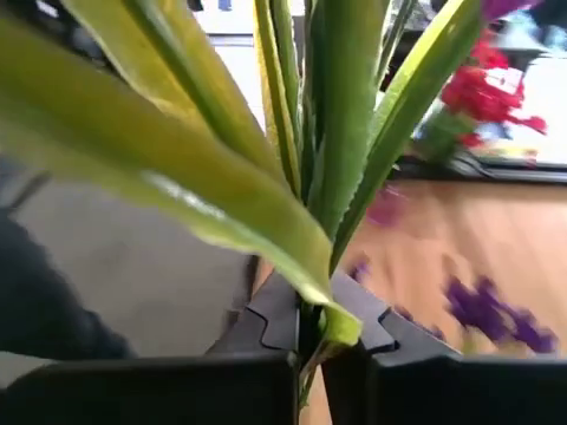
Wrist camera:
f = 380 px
1. I want to know how far the spot at x=404, y=347 is from the camera.
6.1 cm or so.
2. I'm trying to figure out if the spot at x=404, y=308 or the spot at x=60, y=368 is closer to the camera. Which?
The spot at x=60, y=368, it seems.
3. Range to the spot at x=462, y=300?
It's about 61.6 cm away.
4. Which is farther out, the spot at x=444, y=110 or the spot at x=539, y=177?
I'd go with the spot at x=539, y=177.
5. Depth reading at the spot at x=519, y=202?
Around 79.8 cm.
